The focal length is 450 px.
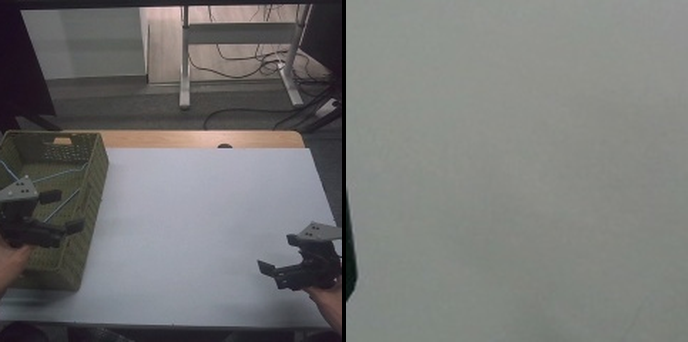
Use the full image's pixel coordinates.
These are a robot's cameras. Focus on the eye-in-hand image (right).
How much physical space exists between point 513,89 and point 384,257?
0.388ft

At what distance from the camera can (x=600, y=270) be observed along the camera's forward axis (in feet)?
0.643

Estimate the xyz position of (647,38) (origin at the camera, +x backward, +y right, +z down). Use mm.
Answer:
(-271, 79, -80)

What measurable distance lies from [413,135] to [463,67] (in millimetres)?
57

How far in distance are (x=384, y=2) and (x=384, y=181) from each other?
0.160 meters

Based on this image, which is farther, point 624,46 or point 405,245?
point 624,46

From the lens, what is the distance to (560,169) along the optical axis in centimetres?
22.9

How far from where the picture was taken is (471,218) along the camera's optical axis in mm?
222

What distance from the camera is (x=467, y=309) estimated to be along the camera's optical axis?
196 millimetres

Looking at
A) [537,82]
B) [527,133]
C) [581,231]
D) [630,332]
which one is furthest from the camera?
[537,82]

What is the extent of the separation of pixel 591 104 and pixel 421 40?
129mm

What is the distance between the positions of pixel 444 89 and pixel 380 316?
0.136 metres

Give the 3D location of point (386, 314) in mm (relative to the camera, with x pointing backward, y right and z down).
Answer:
(-202, -58, 64)

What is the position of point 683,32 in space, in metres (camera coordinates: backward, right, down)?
(-0.268, 0.100, -0.084)

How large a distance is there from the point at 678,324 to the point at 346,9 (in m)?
0.309

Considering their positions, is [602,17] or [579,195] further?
[602,17]

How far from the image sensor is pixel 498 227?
0.217 meters

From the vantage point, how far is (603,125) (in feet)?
0.786

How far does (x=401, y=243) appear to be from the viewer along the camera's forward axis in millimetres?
221

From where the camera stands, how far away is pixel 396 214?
231 mm

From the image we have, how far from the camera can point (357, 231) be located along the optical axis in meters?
0.229

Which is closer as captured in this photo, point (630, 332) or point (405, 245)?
point (630, 332)

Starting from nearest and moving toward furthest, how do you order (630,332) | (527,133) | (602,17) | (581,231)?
(630,332), (581,231), (527,133), (602,17)
